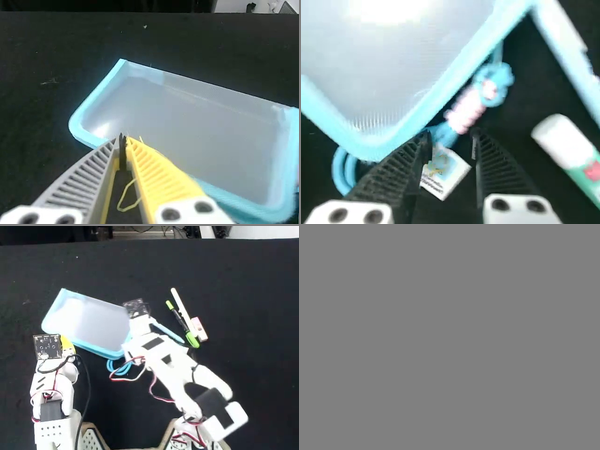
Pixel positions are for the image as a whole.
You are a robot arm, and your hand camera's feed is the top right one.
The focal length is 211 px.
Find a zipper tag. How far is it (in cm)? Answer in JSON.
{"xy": [441, 176], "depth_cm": 13.6}
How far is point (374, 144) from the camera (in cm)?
13.3
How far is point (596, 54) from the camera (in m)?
0.120
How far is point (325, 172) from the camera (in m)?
0.145
